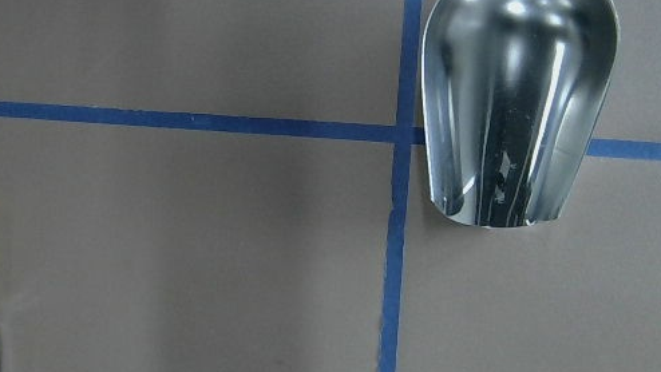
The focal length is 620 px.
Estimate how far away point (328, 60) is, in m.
0.370
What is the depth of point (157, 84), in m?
0.381
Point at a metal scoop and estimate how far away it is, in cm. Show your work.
Position in the image: (519, 38)
Edge pixels: (426, 29), (617, 29)
Span in the image = 617 − 426 = 191 px
True span ≈ 9.4 cm
Distance = focal length × true span / span in the image = 620 × 9.4 / 191 = 30.5 cm
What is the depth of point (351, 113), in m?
0.368
